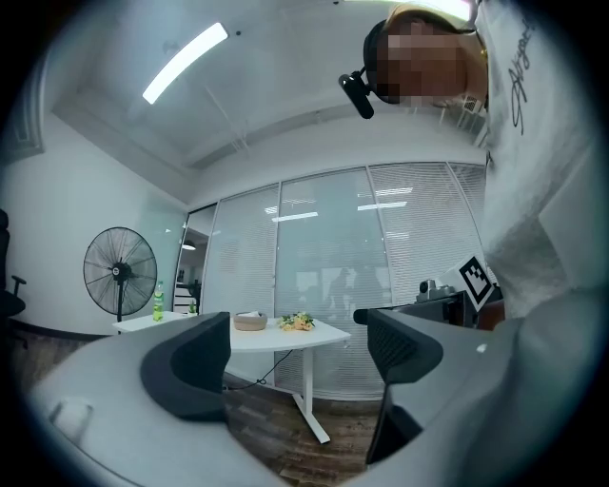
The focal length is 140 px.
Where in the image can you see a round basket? (249,322)
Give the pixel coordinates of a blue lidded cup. not in this picture
